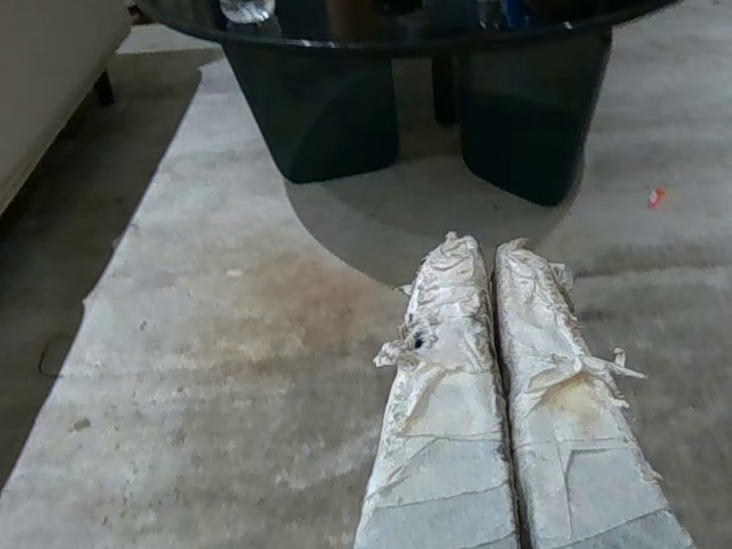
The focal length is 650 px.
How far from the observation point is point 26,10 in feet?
3.945

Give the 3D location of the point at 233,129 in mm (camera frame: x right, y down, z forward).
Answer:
(-294, -326, 1517)

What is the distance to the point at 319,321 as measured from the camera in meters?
1.024

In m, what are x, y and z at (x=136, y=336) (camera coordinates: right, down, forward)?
(-0.357, 0.099, 1.052)

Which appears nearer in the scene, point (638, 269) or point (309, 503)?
point (309, 503)

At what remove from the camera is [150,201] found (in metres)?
1.333

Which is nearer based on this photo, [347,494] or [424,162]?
[347,494]

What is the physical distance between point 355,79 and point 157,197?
0.478 m

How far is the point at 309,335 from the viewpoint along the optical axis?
39.55 inches

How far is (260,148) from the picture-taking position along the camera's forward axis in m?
1.442

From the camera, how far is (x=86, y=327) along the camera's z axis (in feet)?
3.549

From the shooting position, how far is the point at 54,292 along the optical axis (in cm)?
115.7

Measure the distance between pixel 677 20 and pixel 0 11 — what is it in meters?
1.574

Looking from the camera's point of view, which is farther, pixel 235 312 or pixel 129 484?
pixel 235 312

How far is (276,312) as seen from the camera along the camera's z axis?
3.456 feet

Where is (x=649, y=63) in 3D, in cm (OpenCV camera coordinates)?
(69.4, -51.6, 154.2)

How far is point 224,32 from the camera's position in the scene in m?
0.815

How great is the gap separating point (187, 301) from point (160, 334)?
0.076 metres

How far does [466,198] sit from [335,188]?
260 mm

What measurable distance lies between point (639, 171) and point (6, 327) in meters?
1.152

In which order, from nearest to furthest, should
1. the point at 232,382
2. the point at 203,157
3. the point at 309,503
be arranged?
the point at 309,503 < the point at 232,382 < the point at 203,157

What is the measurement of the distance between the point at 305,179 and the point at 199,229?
22.4 centimetres

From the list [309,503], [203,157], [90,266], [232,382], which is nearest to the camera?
[309,503]
